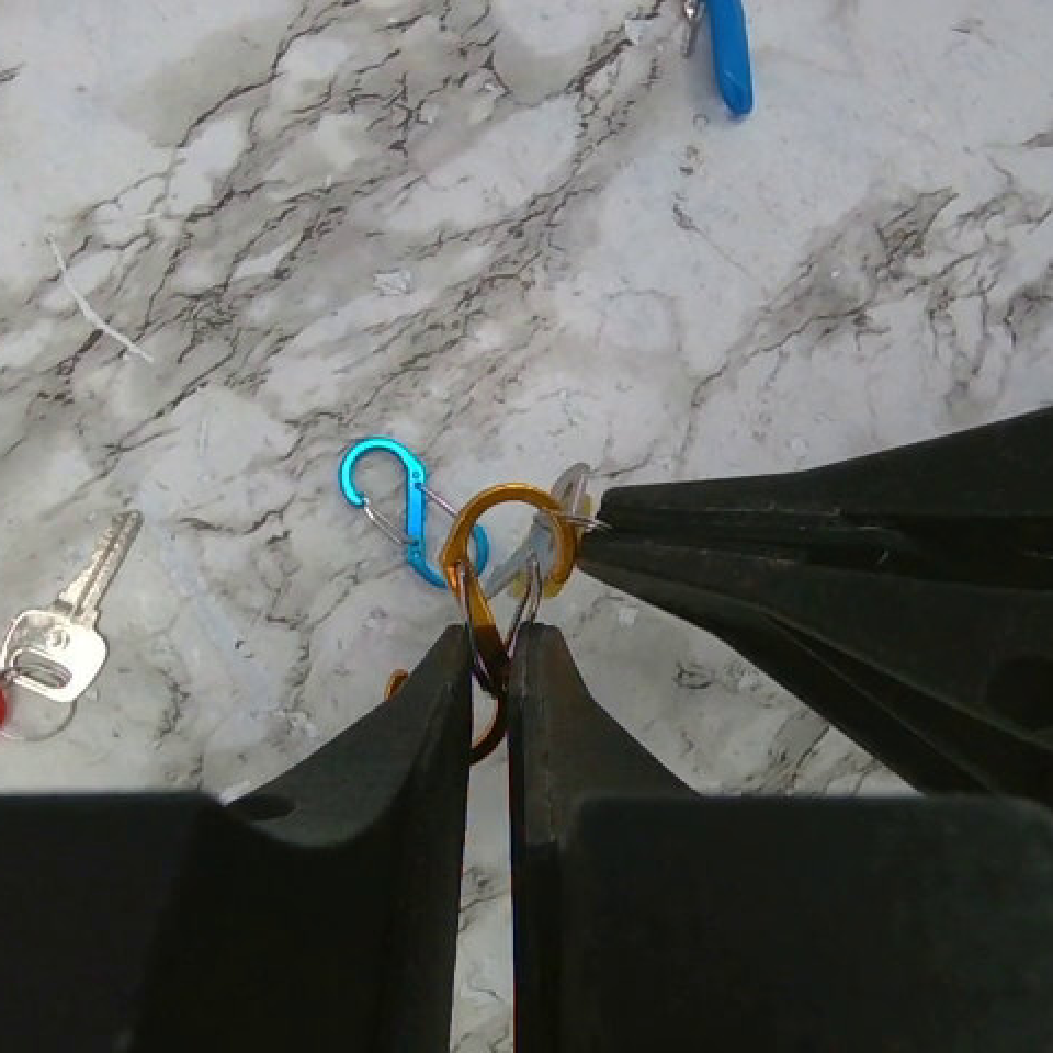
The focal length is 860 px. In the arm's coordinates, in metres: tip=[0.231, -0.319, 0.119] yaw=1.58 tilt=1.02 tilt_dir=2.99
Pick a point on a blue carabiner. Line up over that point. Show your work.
Blue carabiner: at (415, 477)
Spot straight below the gripper: (421, 645)
Gap right in the picture ≈ -0.003 m
Gap up in the picture ≈ 0.048 m
Picture right, in the arm's axes = (cos(yaw), sin(yaw)) = (cos(1.58), sin(1.58)) = (-0.009, 1.000)
Picture up, in the arm's axes = (-sin(yaw), cos(yaw)) = (-1.000, -0.009)
Move = gap right * picture right + gap up * picture up = -0.003 * (-0.009, 1.000) + 0.048 * (-1.000, -0.009) = (-0.048, -0.003) m
Target = tip + move = (0.231, -0.319) + (-0.048, -0.003) = (0.183, -0.322) m
Length of the move = sqrt((-0.048)^2 + (-0.003)^2) = 0.048 m
Lined up before moving (within 0.02 m)? 0.048 >= 0.02, so no
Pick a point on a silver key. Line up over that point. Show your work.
Silver key: at (55, 648)
Spot straight below the gripper: (421, 645)
Gap right in the picture ≈ -0.096 m
Gap up in the picture ≈ -0.001 m
Picture right, in the arm's axes = (cos(yaw), sin(yaw)) = (cos(1.58), sin(1.58)) = (-0.009, 1.000)
Picture up, in the arm's axes = (-sin(yaw), cos(yaw)) = (-1.000, -0.009)
Move = gap right * picture right + gap up * picture up = -0.096 * (-0.009, 1.000) + (-0.001) * (-1.000, -0.009) = (0.002, -0.096) m
Target = tip + move = (0.231, -0.319) + (0.002, -0.096) = (0.233, -0.415) m
Length of the move = sqrt(0.002^2 + (-0.096)^2) = 0.096 m
Lined up before moving (within 0.02 m)? 0.096 >= 0.02, so no
